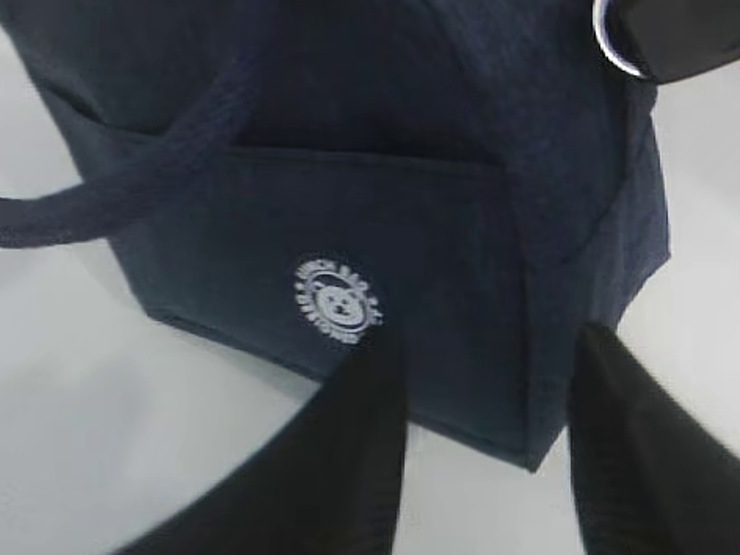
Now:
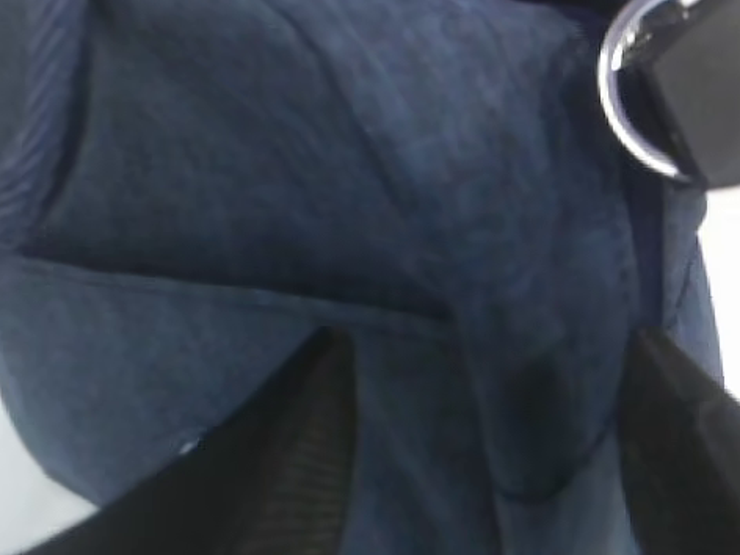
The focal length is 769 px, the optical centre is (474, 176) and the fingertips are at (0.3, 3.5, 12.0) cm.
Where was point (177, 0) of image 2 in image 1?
out of view
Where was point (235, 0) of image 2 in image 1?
out of view
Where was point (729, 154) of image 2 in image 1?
[669, 62]
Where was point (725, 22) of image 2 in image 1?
out of view
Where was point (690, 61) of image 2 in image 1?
[648, 10]
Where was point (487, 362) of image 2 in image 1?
[523, 189]
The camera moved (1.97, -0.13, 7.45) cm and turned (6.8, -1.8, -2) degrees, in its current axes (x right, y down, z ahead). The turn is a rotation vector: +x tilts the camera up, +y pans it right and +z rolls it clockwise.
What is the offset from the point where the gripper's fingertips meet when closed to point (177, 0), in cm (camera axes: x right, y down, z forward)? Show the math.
In image 1: out of view, so can't triangulate
Depth ≈ 10.7 cm
Right of the camera = (x - centre x) × depth / focal length = (177 - 474) × 10.7 / 769 = -4.1 cm
Down from the camera = (y - centre y) × depth / focal length = (0 - 176) × 10.7 / 769 = -2.4 cm
Offset = (right, down, depth) - fingertips = (-4.1, -2.4, 10.7) - (0.3, 3.5, 12.0) = (-4.4, -5.9, -1.3) cm
If I closed now, would that point be between the fingertips? no
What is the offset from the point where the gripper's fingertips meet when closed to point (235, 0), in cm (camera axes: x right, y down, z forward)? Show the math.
In image 1: out of view, so can't triangulate
Depth ≈ 10.4 cm
Right of the camera = (x - centre x) × depth / focal length = (235 - 474) × 10.4 / 769 = -3.2 cm
Down from the camera = (y - centre y) × depth / focal length = (0 - 176) × 10.4 / 769 = -2.4 cm
Offset = (right, down, depth) - fingertips = (-3.2, -2.4, 10.4) - (0.3, 3.5, 12.0) = (-3.5, -5.9, -1.6) cm
If I closed now, would that point be between the fingertips? no
